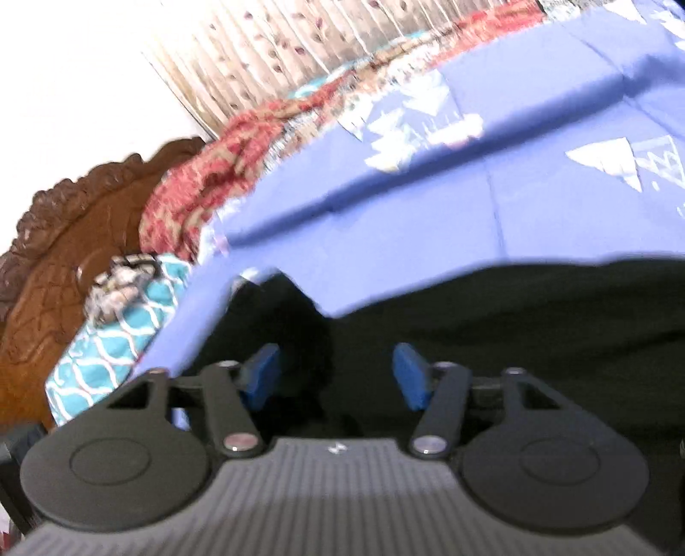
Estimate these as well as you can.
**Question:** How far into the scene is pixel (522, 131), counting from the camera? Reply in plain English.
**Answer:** 32.5 cm.

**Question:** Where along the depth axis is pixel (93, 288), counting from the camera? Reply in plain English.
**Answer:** Close to 67.0 cm.

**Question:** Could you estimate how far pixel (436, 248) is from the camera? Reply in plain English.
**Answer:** That's 31.8 cm.

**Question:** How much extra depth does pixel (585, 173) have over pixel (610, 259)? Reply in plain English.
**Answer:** My estimate is 6.5 cm.

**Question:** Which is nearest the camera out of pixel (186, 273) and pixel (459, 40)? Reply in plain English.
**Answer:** Going with pixel (459, 40).

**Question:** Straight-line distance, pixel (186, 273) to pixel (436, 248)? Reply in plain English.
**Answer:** Roughly 70.4 cm in a straight line.

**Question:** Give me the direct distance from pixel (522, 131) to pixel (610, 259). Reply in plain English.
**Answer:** Looks like 22.8 cm.

